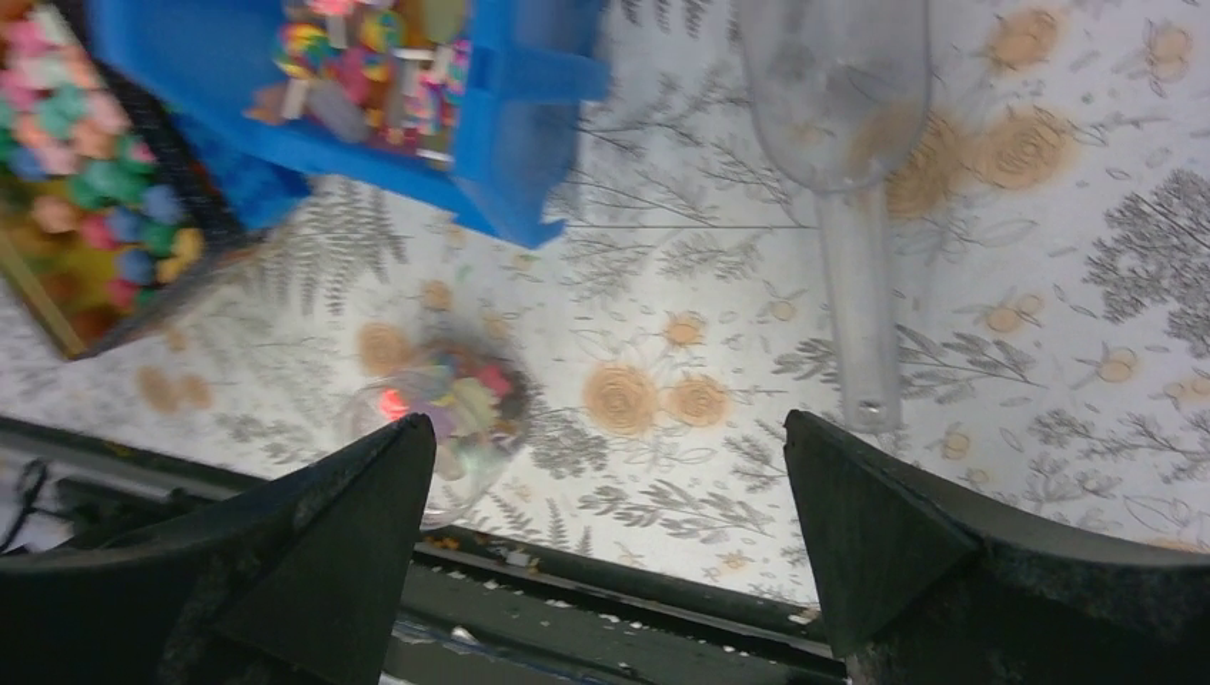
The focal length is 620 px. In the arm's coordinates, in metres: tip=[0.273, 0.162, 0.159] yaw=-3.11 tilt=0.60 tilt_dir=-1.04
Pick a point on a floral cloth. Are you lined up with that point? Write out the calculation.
Floral cloth: at (657, 317)
Spot straight below the gripper: (717, 276)
Gap right in the picture ~ -0.029 m
Gap up in the picture ~ -0.022 m
Picture right, in the arm's axes = (cos(yaw), sin(yaw)) = (cos(-3.11), sin(-3.11)) = (-1.000, -0.032)
Picture up, in the arm's axes = (-sin(yaw), cos(yaw)) = (0.032, -1.000)
Move = gap right * picture right + gap up * picture up = -0.029 * (-1.000, -0.032) + (-0.022) * (0.032, -1.000) = (0.028, 0.023) m
New position = tip + move = (0.273, 0.162) + (0.028, 0.023) = (0.301, 0.185) m
Distance to move = sqrt(0.028**2 + 0.023**2) = 0.036 m
Lined up (within 0.02 m)? 0.036 >= 0.02, so no
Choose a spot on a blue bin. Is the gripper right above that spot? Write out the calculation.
Blue bin: at (187, 46)
Spot straight below the gripper: (717, 276)
Gap right in the picture ~ -0.191 m
Gap up in the picture ~ 0.099 m
Picture right, in the arm's axes = (cos(yaw), sin(yaw)) = (cos(-3.11), sin(-3.11)) = (-1.000, -0.032)
Picture up, in the arm's axes = (-sin(yaw), cos(yaw)) = (0.032, -1.000)
Move = gap right * picture right + gap up * picture up = -0.191 * (-1.000, -0.032) + 0.099 * (0.032, -1.000) = (0.194, -0.093) m
New position = tip + move = (0.273, 0.162) + (0.194, -0.093) = (0.467, 0.069) m
Distance to move = sqrt(0.194**2 + (-0.093)**2) = 0.215 m
Lined up (within 0.02 m)? 0.215 >= 0.02, so no
